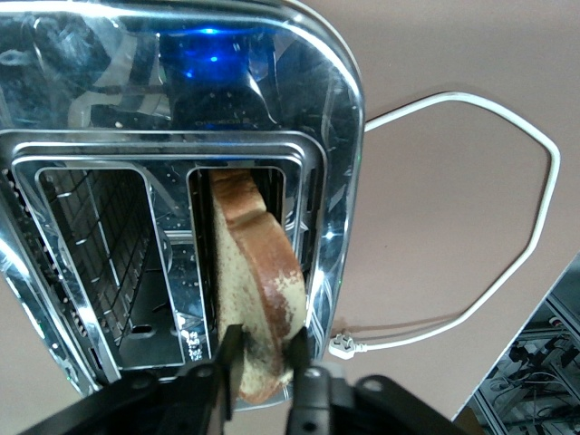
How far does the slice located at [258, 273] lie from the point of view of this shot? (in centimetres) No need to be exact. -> I'd estimate 13 centimeters.
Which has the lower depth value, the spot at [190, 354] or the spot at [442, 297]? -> The spot at [190, 354], it seems.
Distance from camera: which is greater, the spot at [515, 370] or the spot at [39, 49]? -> Farther: the spot at [515, 370]
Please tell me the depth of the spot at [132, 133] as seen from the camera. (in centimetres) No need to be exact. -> The camera is 11 centimeters from the spot at [132, 133].
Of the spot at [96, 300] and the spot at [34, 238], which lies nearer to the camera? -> The spot at [34, 238] sits closer.
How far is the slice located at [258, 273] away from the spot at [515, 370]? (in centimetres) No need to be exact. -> roughly 245 centimeters
